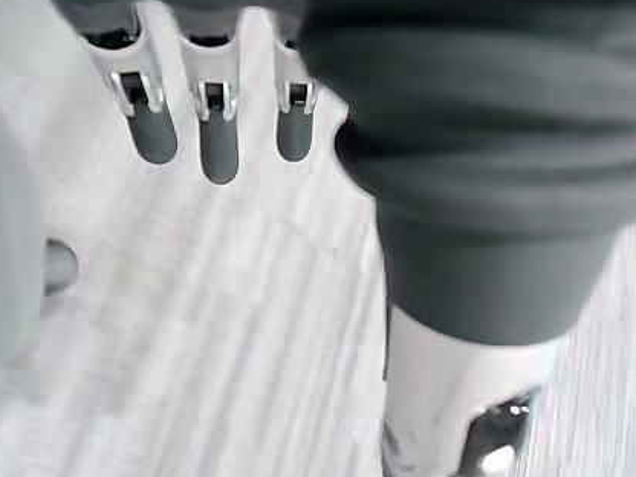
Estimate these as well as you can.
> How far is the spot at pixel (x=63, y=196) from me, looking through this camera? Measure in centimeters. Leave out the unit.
54.8
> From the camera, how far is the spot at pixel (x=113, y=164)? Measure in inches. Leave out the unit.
23.4
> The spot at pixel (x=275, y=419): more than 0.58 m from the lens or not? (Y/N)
Y
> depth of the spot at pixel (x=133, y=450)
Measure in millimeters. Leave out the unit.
590
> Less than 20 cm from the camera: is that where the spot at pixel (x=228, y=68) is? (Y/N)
Y
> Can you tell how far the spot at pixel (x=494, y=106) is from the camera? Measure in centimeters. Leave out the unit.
4.9
